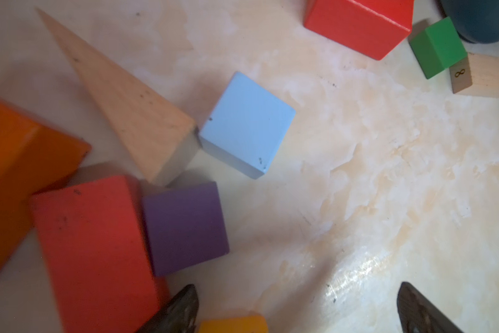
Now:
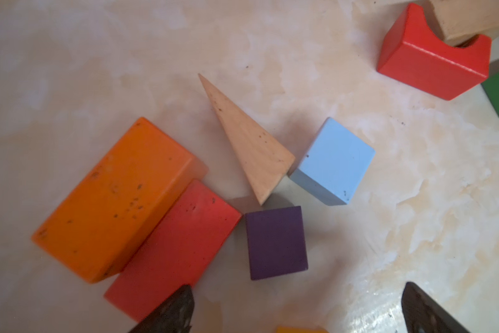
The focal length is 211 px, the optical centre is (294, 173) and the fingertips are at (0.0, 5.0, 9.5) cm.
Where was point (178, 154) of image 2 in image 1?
[10, 124]
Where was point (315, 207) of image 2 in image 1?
[239, 182]
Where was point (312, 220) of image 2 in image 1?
[236, 197]
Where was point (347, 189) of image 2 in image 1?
[262, 156]
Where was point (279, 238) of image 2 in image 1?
[189, 222]
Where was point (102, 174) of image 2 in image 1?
out of view
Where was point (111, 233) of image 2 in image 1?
out of view
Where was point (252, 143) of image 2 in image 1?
[131, 105]
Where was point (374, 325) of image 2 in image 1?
[312, 298]
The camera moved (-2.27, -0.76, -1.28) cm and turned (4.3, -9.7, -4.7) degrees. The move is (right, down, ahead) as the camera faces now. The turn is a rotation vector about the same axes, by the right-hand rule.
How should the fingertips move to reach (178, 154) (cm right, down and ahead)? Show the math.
Same point in image 1: (10, 124)
Lens distortion: small
With the camera's turn undone = (10, 124) rotated by (-4.3, 9.7, 4.7) degrees = (99, 130)
Parallax in x = 99 - 178 = -79 px
Pixels from centre = 99 - 294 = -195 px
Depth = (focal length * move right - pixels from centre * move ahead) / parallax = (211 * (-2.27) - (-195) * (-1.28)) / (-79) = (-478.97 - 249.6) / (-79) = -728.57 / (-79) = 9.2 cm
Right of the camera = (x - centre x) * depth / focal length = (178 - 294) * 9.2 / 211 = -5.1 cm
Down from the camera = (y - centre y) * depth / focal length = (154 - 173) * 9.2 / 211 = -0.8 cm
Offset = (right, down, depth) - fingertips = (-5.1, -0.8, 9.2) - (0.0, 5.0, 9.5) = (-5.1, -5.8, -0.3) cm
Between the fingers? no
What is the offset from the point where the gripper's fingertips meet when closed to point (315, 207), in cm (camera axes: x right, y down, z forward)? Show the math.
Same point in image 1: (239, 182)
Lens distortion: small
With the camera's turn undone = (239, 182) rotated by (-4.3, 9.7, 4.7) degrees = (274, 194)
Parallax in x = 274 - 315 = -41 px
Pixels from centre = 274 - 294 = -20 px
Depth = (focal length * move right - pixels from centre * move ahead) / parallax = (211 * (-2.27) - (-20) * (-1.28)) / (-41) = (-478.97 - 25.6) / (-41) = -504.57 / (-41) = 12.3 cm
Right of the camera = (x - centre x) * depth / focal length = (315 - 294) * 12.3 / 211 = 1.2 cm
Down from the camera = (y - centre y) * depth / focal length = (207 - 173) * 12.3 / 211 = 2.0 cm
Offset = (right, down, depth) - fingertips = (1.2, 2.0, 12.3) - (0.0, 5.0, 9.5) = (1.2, -3.0, 2.8) cm
Between the fingers? no
